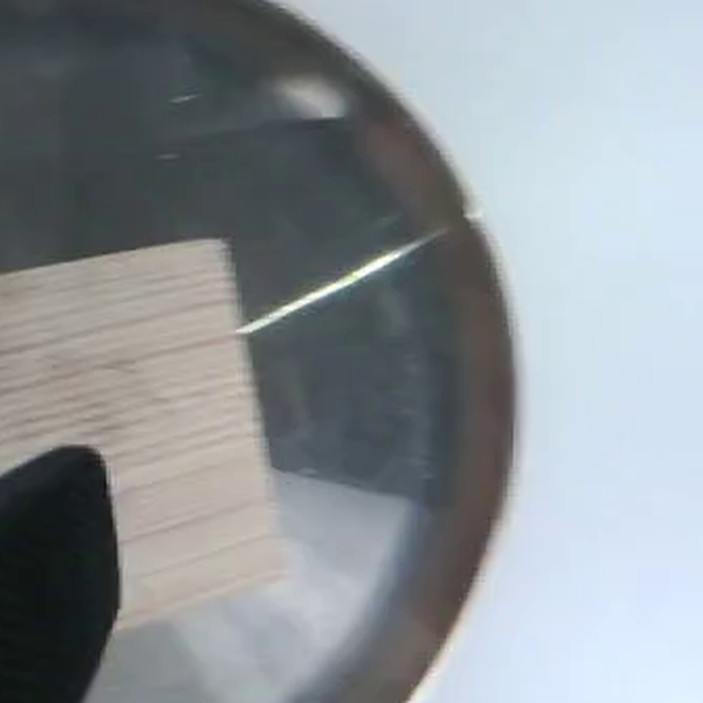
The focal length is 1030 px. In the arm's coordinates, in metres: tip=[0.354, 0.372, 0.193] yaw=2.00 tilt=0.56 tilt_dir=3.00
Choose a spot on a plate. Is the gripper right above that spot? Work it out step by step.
Plate: pixel (51, 103)
Where the gripper would land: (280, 469)
Offset right in the image ≈ -0.067 m
Offset up in the image ≈ 0.100 m
Image right, in the arm's axes = (cos(yaw), sin(yaw)) = (cos(2.00), sin(2.00)) = (-0.416, 0.909)
Image up, in the arm's axes = (-sin(yaw), cos(yaw)) = (-0.909, -0.416)
Move = offset right × image right + offset up × image up = -0.067 × (-0.416, 0.909) + 0.100 × (-0.909, -0.416) = (-0.063, -0.103) m
Goal = tip + move = (0.354, 0.372) + (-0.063, -0.103) = (0.291, 0.269) m
Distance to move = √((-0.063)² + (-0.103)²) = 0.121 m
Lined up (within 0.02 m)? 0.121 ≥ 0.02, so no
